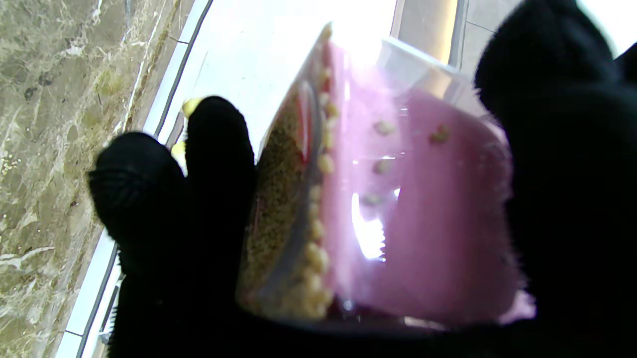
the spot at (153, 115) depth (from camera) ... 46 cm
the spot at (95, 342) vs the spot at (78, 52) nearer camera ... the spot at (78, 52)
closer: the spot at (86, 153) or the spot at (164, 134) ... the spot at (86, 153)
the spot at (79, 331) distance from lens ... 39 cm
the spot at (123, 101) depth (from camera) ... 36 cm
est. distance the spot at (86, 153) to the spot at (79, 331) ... 27 cm
